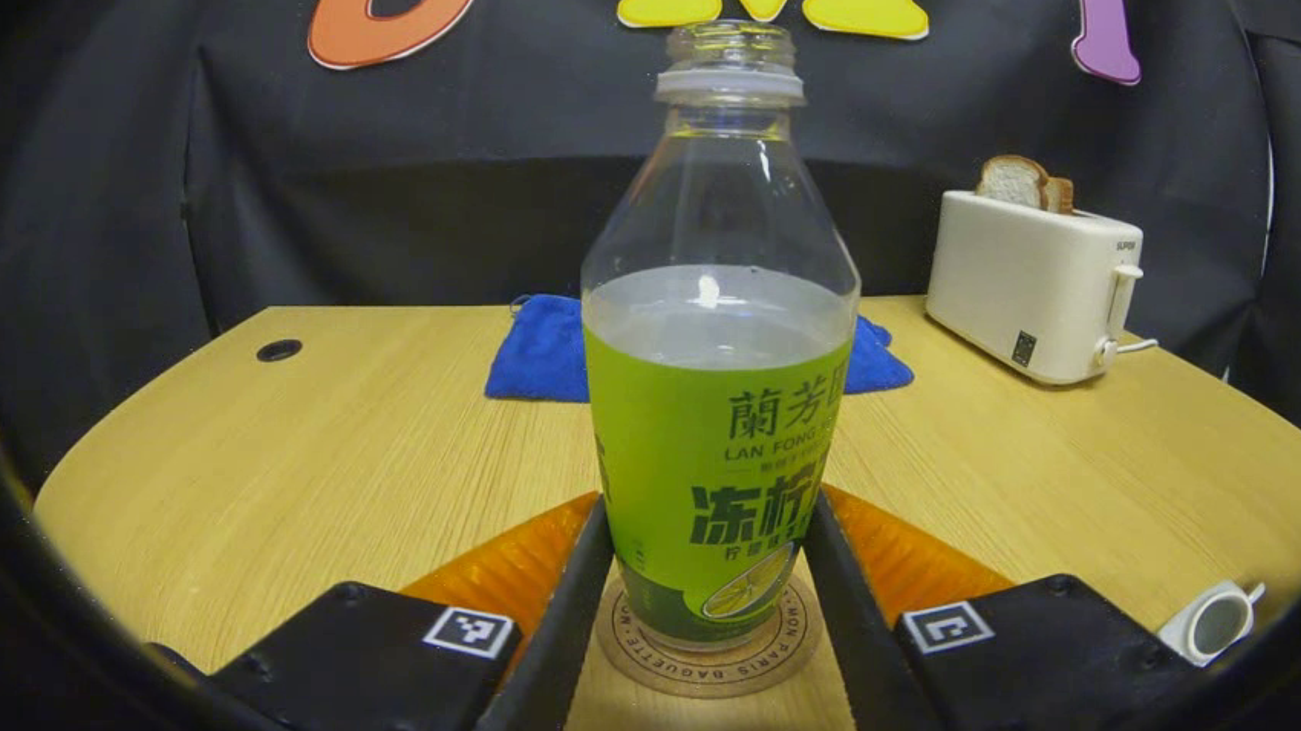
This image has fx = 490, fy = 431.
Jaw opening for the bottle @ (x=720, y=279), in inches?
approximately 2.0 inches
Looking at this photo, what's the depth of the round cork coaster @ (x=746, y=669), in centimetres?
approximately 12.1 centimetres
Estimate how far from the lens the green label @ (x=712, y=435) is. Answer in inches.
approximately 3.4 inches
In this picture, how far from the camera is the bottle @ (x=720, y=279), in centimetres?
approximately 8.4 centimetres
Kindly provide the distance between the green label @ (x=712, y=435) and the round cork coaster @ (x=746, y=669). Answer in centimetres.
approximately 12.1 centimetres
